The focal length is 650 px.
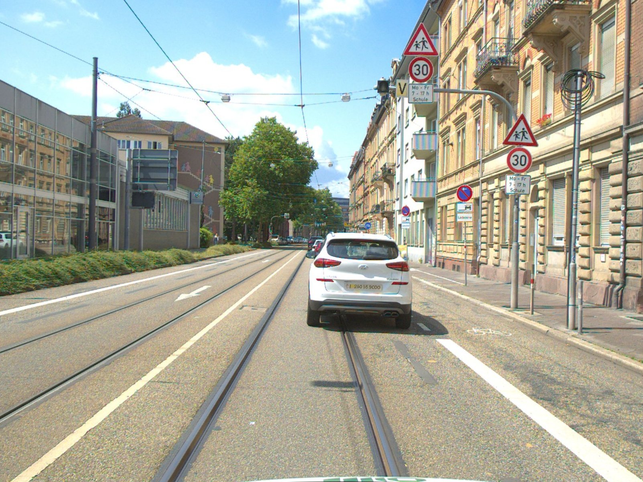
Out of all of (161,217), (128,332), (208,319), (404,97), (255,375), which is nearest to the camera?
(255,375)

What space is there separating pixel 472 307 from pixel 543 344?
19.4 ft

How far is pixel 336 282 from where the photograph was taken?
10712mm

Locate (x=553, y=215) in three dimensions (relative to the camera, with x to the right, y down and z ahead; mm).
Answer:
(7325, -767, 20286)

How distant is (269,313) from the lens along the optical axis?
13.8 meters

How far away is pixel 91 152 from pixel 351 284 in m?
29.4

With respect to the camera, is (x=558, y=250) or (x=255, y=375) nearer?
(x=255, y=375)

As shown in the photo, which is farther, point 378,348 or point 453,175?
point 453,175

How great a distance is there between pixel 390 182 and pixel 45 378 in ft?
191

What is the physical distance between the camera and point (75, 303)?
14.7 metres

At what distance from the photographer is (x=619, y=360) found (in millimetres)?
9074

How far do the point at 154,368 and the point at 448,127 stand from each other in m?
30.3

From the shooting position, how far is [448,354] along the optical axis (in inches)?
360

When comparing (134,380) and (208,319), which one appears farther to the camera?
(208,319)

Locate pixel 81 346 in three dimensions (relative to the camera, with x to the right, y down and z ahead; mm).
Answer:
(-3308, 1382, 9058)

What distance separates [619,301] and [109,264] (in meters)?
17.6

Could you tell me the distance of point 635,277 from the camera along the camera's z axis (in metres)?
14.6

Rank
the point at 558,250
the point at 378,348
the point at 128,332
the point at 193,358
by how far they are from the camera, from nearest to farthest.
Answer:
the point at 193,358 < the point at 378,348 < the point at 128,332 < the point at 558,250

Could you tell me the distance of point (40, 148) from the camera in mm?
36637

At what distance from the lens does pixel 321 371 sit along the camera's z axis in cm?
766

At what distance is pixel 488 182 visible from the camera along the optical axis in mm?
27252

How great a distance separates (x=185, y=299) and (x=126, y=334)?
18.7 feet

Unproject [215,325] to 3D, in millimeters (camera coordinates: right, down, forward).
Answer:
(-1837, 1396, 11343)
